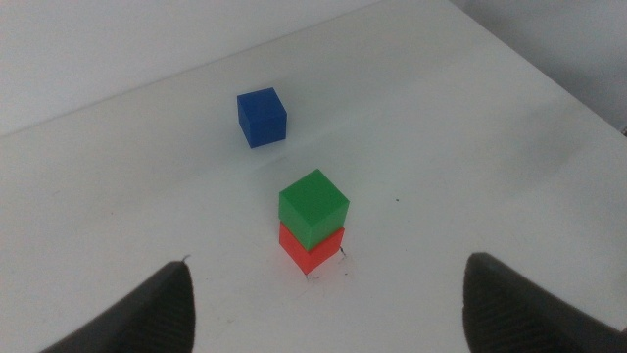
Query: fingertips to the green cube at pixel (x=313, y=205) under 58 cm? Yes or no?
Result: Yes.
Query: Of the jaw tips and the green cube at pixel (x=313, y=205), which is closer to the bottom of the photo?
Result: The jaw tips.
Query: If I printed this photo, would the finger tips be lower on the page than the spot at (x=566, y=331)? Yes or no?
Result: No.
